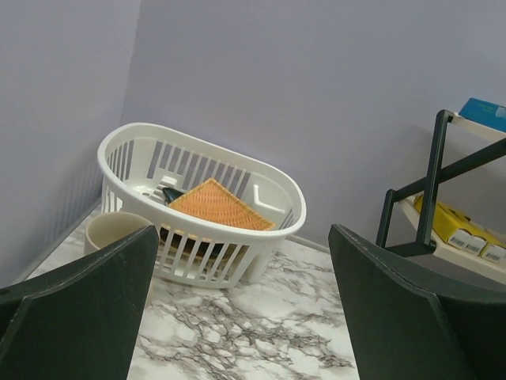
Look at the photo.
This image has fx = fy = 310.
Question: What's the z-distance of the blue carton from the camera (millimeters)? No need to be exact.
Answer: 576 mm

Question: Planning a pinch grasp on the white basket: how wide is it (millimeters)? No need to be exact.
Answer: 299 mm

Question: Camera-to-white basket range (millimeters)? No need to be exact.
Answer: 702 mm

